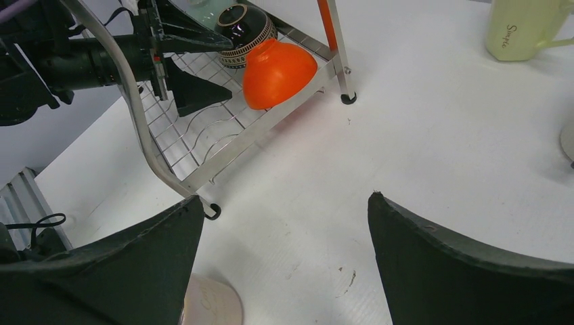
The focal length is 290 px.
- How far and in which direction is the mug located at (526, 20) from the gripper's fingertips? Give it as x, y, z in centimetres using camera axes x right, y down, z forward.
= (27.4, -18.2, 18.1)
